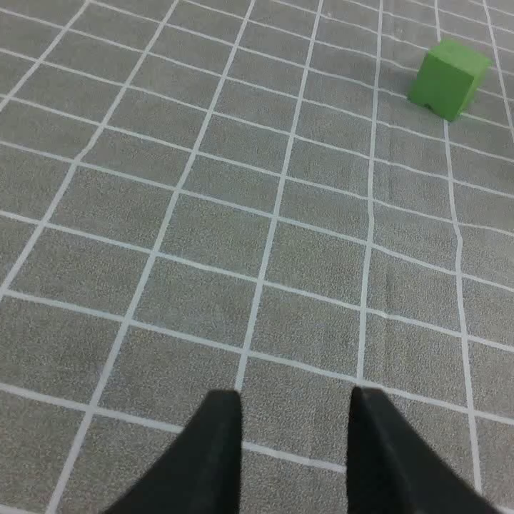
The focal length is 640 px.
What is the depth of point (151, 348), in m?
0.242
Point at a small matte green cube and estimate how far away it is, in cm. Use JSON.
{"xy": [454, 66], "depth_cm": 40.2}
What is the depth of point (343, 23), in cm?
47.9
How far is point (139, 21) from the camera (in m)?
0.406
